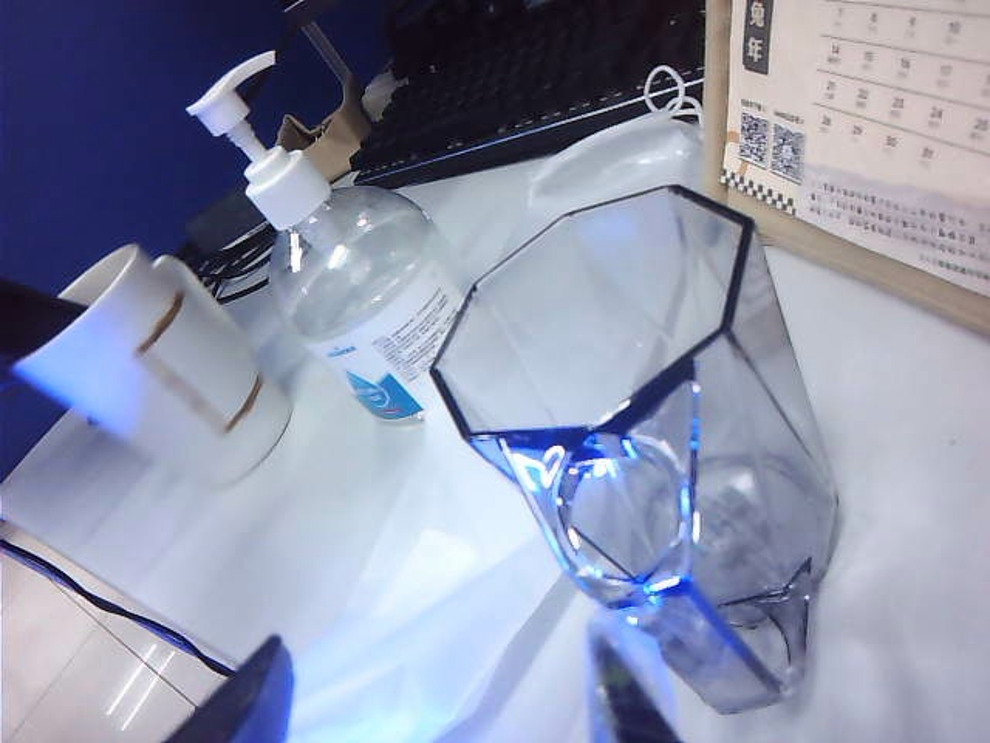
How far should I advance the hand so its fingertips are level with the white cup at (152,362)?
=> Roughly 23.4 cm ahead of the tips.
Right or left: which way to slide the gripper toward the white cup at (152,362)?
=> The white cup at (152,362)? left.
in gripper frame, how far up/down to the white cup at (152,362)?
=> Move the gripper 9.8 cm down.
